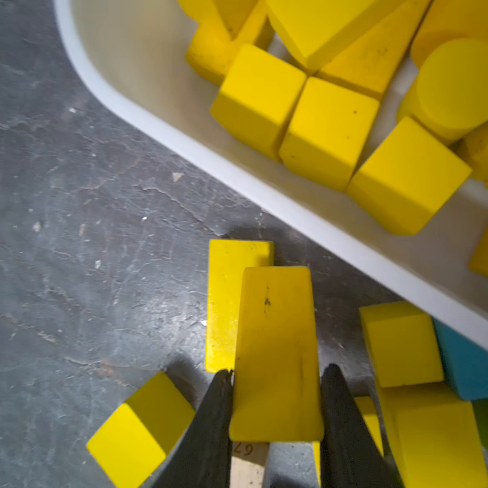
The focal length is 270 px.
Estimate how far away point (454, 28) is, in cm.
9.8
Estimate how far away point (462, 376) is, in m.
0.098
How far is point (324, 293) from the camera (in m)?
0.135
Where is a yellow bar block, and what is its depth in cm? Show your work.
Position in the image: (278, 375)
Endpoints: (236, 354), (317, 354)
Apparent size = 317 - 236 = 81 px
Actual size ≈ 2.8 cm
Depth = focal length * actual size / apparent size = 270 * 2.8 / 81 = 9.3 cm
